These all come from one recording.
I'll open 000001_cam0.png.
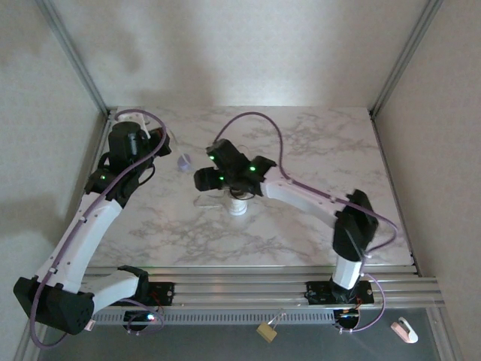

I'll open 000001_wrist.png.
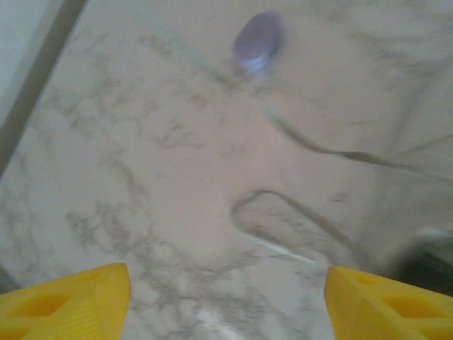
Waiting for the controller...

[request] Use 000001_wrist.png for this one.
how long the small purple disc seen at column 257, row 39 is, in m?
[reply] about 0.062 m
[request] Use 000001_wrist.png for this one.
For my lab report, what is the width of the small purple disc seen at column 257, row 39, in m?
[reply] about 0.043 m
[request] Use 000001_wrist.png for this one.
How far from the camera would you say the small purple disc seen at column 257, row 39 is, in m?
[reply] about 0.285 m
